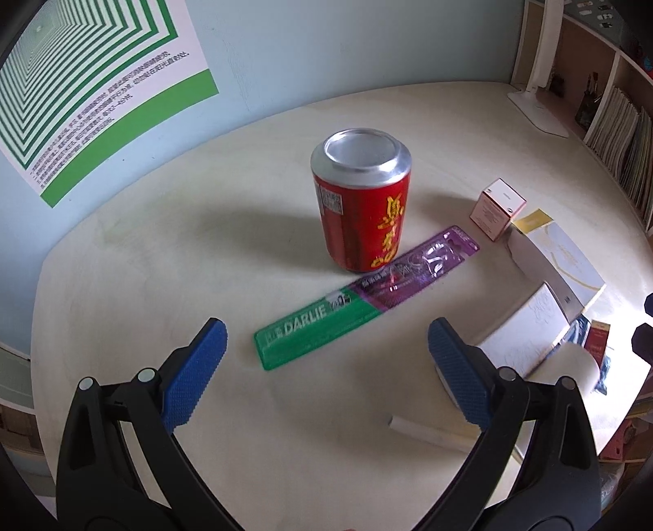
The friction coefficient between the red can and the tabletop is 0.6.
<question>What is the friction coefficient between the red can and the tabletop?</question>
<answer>0.6</answer>
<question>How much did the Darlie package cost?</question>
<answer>The photo doesn't show its price, so I can't tell.</answer>
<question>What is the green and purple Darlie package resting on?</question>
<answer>The pale tabletop</answer>
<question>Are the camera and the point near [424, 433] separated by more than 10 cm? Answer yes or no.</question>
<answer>yes</answer>
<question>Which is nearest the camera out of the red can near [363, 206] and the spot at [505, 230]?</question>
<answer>the red can near [363, 206]</answer>
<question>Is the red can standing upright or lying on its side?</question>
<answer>Standing upright</answer>
